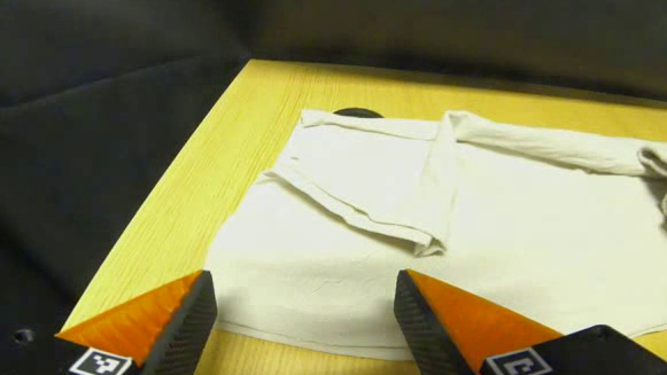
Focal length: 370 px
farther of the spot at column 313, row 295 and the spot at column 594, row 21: the spot at column 594, row 21
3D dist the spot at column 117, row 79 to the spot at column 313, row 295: 12.9 inches
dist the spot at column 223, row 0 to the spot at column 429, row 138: 10.3 inches
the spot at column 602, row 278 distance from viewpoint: 7.5 inches
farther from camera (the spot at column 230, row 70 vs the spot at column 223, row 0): the spot at column 230, row 70
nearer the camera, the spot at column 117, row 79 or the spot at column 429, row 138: the spot at column 429, row 138
